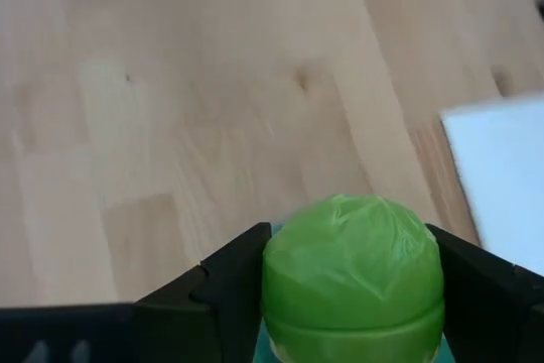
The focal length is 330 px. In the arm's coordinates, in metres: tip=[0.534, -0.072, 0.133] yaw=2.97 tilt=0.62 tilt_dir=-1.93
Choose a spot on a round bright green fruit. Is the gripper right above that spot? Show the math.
Round bright green fruit: pixel (354, 272)
Where the gripper would land: (350, 241)
Offset right in the image ≈ -0.008 m
Offset up in the image ≈ -0.010 m
Image right, in the arm's axes = (cos(yaw), sin(yaw)) = (cos(2.97), sin(2.97)) = (-0.985, 0.171)
Image up, in the arm's axes = (-sin(yaw), cos(yaw)) = (-0.171, -0.985)
Move = offset right × image right + offset up × image up = -0.008 × (-0.985, 0.171) + (-0.010) × (-0.171, -0.985) = (0.010, 0.008) m
New position = tip + move = (0.534, -0.072) + (0.010, 0.008) = (0.544, -0.064) m
Distance to move = √(0.010² + 0.008²) = 0.013 m
Lined up (within 0.02 m)? 0.013 < 0.02, so yes
